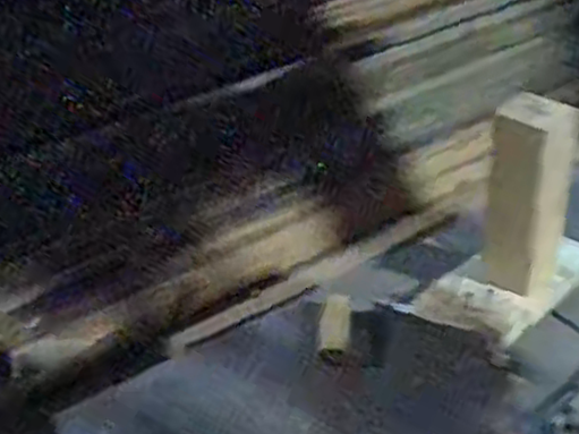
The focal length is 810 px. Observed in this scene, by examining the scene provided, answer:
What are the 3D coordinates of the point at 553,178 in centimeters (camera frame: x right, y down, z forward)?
(17.1, -2.5, 51.7)

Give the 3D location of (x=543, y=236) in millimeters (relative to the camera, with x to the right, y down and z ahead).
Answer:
(171, 13, 536)

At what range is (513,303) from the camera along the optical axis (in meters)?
0.54

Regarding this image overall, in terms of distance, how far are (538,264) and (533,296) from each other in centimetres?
2.3

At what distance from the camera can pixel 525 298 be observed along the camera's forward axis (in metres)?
0.55

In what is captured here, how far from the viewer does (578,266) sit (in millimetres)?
588

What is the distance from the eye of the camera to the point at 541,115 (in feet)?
1.66

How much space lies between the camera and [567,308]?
22.09 inches

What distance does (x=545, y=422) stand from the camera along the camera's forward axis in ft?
1.49

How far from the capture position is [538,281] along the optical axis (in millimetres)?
553

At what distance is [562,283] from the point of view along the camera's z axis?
1.875 feet

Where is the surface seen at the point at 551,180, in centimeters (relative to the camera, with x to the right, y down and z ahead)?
(17.0, -2.4, 51.7)

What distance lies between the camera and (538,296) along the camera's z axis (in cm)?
55.3
